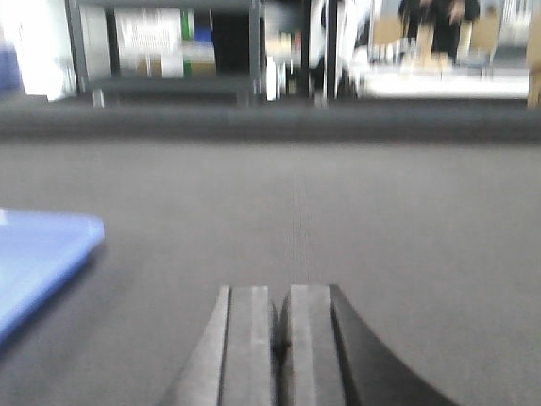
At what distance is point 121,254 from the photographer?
52.4 centimetres

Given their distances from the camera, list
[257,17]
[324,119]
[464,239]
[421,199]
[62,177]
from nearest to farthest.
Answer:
1. [464,239]
2. [421,199]
3. [62,177]
4. [324,119]
5. [257,17]

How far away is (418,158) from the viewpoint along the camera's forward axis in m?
0.870

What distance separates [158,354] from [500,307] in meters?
0.299

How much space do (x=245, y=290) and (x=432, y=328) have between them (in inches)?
12.85

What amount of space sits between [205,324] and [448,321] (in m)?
0.208

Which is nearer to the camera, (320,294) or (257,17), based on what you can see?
(320,294)

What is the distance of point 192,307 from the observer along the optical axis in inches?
16.64

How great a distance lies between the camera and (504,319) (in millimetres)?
406

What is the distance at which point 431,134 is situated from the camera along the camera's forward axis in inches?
38.11

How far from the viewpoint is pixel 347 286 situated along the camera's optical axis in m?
0.458

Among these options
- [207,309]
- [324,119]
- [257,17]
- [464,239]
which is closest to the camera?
[207,309]

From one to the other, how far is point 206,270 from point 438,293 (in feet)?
0.755

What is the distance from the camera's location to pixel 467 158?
0.864 m

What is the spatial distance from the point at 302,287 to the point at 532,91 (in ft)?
3.971

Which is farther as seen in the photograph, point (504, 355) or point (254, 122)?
point (254, 122)

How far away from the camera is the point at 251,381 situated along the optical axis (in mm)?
83

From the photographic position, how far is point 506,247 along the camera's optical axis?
0.531 meters

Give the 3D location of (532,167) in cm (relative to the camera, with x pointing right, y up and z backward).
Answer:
(45.3, 6.2, -81.0)

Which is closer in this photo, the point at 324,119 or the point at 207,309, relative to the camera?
the point at 207,309

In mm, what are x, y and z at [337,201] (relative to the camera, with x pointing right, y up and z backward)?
(96, 2, -670)

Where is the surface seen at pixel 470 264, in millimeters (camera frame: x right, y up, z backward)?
(211, -65, -495)

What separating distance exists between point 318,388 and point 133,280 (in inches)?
16.29
